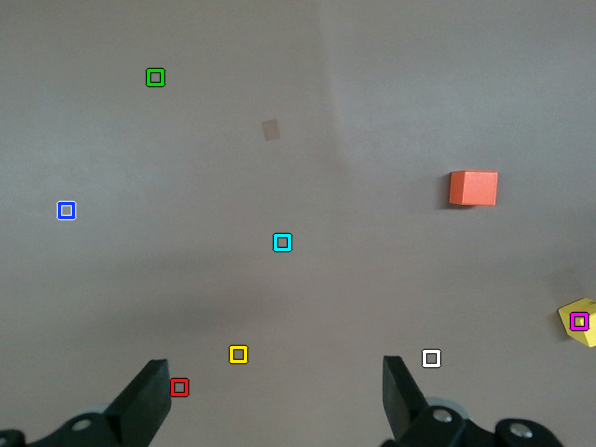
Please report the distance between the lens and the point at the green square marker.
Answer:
53.7 centimetres
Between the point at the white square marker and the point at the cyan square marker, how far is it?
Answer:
31.1 centimetres
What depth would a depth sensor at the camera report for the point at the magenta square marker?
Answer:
54.4 centimetres
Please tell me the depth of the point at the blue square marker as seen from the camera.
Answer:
56.3 centimetres
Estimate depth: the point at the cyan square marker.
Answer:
56.8 centimetres
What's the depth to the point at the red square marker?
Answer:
59.9 centimetres
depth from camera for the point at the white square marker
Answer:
59.2 centimetres
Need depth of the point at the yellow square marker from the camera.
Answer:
59.1 centimetres
